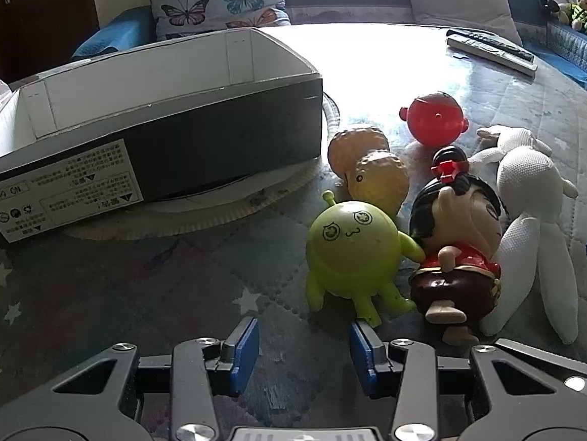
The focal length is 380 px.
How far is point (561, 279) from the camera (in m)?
0.18
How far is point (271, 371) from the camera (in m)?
0.17
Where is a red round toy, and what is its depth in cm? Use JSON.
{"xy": [435, 120], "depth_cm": 27.9}
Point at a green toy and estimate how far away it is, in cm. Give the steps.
Location: (354, 246)
Endpoints: (353, 302), (378, 208)
Size in pixels = sqrt((378 - 353)^2 + (302 - 208)^2) = 97 px
True size: about 4.7 cm
Distance from the camera = focal length * true size / size in pixels = 380 * 4.7 / 97 = 18.4 cm
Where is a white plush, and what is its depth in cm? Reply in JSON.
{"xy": [531, 188], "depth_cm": 20.0}
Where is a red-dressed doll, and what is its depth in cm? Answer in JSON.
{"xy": [455, 214], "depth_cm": 17.5}
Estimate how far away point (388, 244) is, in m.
0.17
